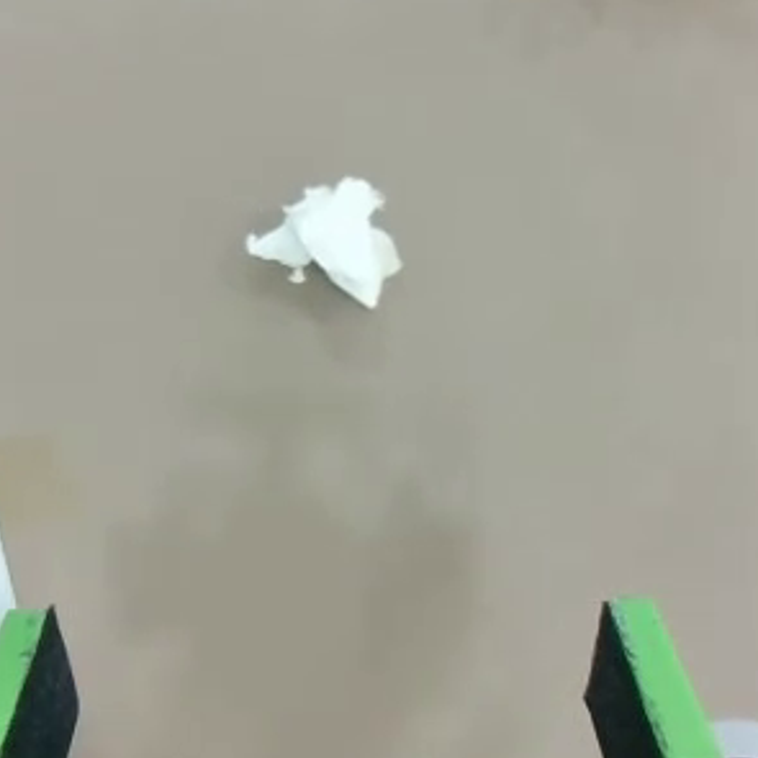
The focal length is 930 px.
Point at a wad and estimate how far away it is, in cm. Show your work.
Location: (330, 240)
Opposite edges: (288, 205), (394, 272)
Apparent size = sqrt((394 - 288)^2 + (272 - 205)^2) = 125 px
True size: about 6.0 cm
Distance = focal length * true size / apparent size = 930 * 6.0 / 125 = 44.6 cm
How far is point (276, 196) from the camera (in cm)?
45.3
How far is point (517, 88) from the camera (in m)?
0.469
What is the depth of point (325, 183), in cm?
45.5
